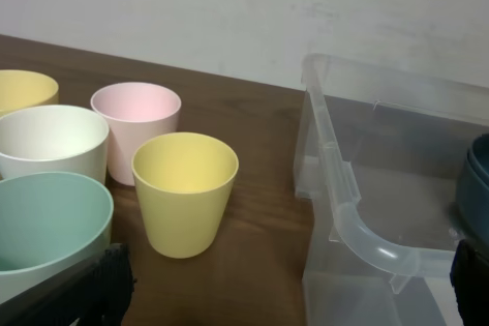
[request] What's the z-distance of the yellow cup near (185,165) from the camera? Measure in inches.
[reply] The yellow cup near (185,165) sits about 11.5 inches away.
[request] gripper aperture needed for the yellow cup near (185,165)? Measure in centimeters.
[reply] Around 7.1 centimeters across.
